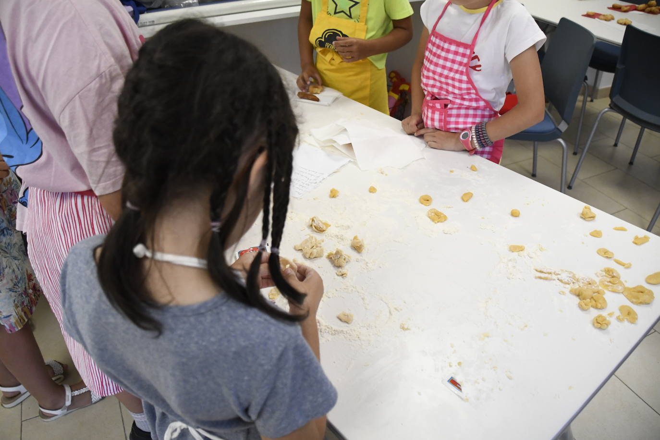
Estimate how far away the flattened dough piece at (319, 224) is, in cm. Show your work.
Edge pixels: (310, 218), (328, 228)
True size ~ 5.3 cm
Apparent size = sqrt((328 - 310)**2 + (228 - 218)**2) = 21 px
Focal length ~ 430 px
Depth = focal length * true size / apparent size = 430 * 5.3 / 21 = 108.5 cm
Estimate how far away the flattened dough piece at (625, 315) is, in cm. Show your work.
Edge pixels: (616, 317), (637, 317)
True size ~ 4.3 cm
Apparent size = 637 - 616 = 21 px
Depth = focal length * true size / apparent size = 430 * 4.3 / 21 = 88.0 cm
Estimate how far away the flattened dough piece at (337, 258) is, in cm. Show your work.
Edge pixels: (328, 252), (344, 267)
True size ~ 5.0 cm
Apparent size = sqrt((344 - 328)**2 + (267 - 252)**2) = 22 px
Depth = focal length * true size / apparent size = 430 * 5.0 / 22 = 97.7 cm
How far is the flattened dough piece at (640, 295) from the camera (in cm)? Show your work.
Edge pixels: (623, 295), (653, 292)
True size ~ 6.3 cm
Apparent size = sqrt((653 - 623)**2 + (295 - 292)**2) = 30 px
Depth = focal length * true size / apparent size = 430 * 6.3 / 30 = 90.3 cm
